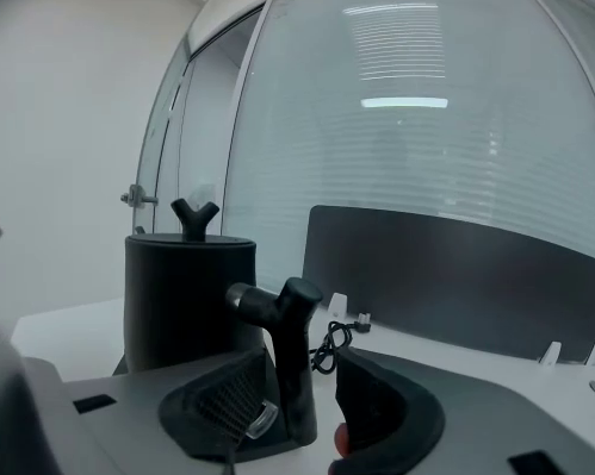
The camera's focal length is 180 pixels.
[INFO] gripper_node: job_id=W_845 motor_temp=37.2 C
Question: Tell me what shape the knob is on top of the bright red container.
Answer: The container is black, not red, and the knob on its lid is Y-shaped.

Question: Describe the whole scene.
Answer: A gripper with black, textured fingers is positioned around the handle of a black kettle-like container on a white desk. Behind it are a coiled black cable with a plug and a dark desk partition. A large glass wall reflecting ceiling lights and a plain pale wall fill the background.

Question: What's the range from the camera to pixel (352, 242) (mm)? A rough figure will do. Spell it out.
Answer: Three hundred eighty-five millimetres

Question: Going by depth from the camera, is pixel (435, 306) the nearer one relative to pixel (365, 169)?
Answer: Yes

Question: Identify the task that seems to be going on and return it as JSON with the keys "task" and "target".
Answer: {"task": "grasping a container by its handle", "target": "black kettle-like container"}

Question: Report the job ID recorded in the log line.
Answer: The job ID is W_845.

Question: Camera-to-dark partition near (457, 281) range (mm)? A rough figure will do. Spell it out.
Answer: Two hundred seventy-one millimetres

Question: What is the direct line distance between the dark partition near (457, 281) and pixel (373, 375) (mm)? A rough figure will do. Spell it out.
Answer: Three hundred fifty millimetres

